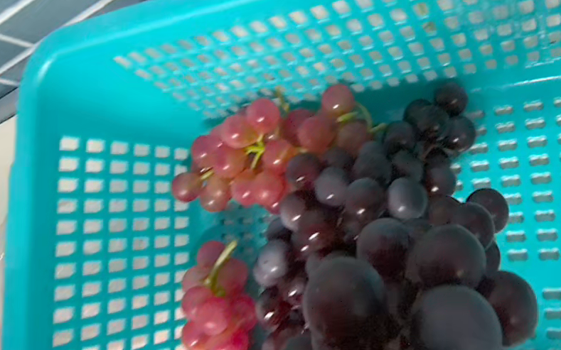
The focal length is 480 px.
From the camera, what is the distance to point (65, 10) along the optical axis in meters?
0.40

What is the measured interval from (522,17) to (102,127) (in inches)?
8.97

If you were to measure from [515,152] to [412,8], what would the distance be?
96 mm

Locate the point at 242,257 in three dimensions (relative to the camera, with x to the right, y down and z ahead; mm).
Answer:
(-20, 48, 315)

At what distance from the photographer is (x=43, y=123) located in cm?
26.4

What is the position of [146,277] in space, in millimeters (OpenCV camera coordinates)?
(-75, 55, 304)

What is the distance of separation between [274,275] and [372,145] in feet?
0.25

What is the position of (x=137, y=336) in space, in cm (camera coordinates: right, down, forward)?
(-7.7, 8.4, 29.7)

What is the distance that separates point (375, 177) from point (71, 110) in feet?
0.55

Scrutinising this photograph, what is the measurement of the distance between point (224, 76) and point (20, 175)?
0.359 feet

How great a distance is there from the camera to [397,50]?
0.750 ft

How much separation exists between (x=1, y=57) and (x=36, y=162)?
0.729 feet

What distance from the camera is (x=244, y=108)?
11.10 inches

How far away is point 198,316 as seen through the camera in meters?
0.26

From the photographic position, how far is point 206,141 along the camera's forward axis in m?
0.30

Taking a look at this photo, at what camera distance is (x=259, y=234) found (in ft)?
1.02

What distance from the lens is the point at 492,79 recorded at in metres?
0.24

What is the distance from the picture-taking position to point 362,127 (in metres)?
0.25
